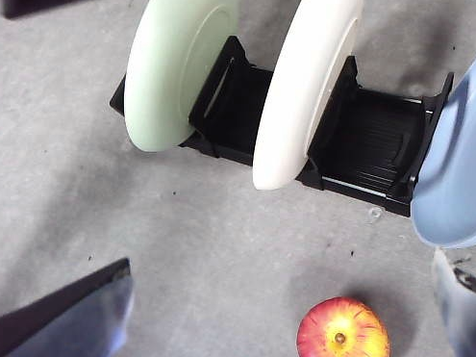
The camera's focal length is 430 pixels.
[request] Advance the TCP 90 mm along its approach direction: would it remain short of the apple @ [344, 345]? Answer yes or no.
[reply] Yes.
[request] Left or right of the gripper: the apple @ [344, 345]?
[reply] Looks like right.
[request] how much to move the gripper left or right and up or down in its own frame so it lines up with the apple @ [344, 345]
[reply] Move 43 mm to the right and 156 mm down.
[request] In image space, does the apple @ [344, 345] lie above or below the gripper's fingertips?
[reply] In the 2D image, the apple @ [344, 345] is below the gripper's fingertips.
